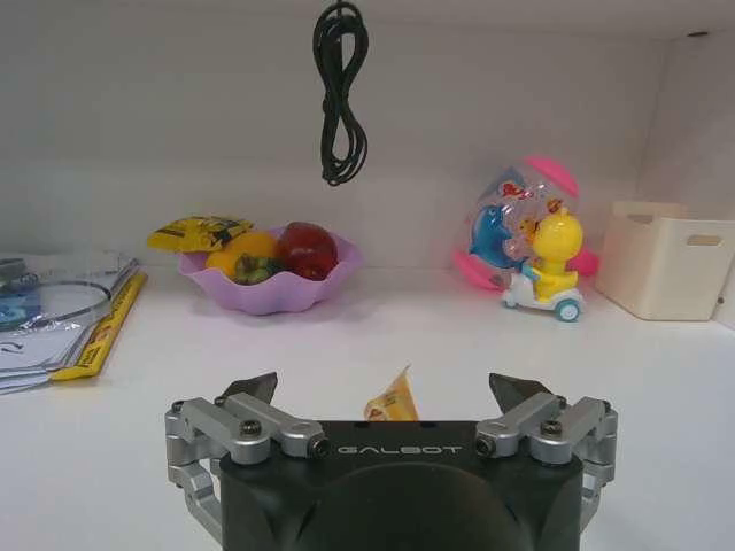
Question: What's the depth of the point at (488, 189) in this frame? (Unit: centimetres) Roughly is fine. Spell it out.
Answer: fifty-eight centimetres

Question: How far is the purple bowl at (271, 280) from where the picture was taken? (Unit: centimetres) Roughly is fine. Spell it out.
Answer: forty-four centimetres

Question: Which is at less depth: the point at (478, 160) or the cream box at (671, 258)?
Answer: the cream box at (671, 258)

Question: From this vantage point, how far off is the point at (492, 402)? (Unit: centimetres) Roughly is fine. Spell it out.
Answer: thirty-six centimetres

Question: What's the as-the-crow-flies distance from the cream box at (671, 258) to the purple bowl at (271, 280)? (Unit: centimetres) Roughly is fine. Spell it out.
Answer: forty-three centimetres

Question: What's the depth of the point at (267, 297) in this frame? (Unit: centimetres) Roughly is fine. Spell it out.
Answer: forty-six centimetres

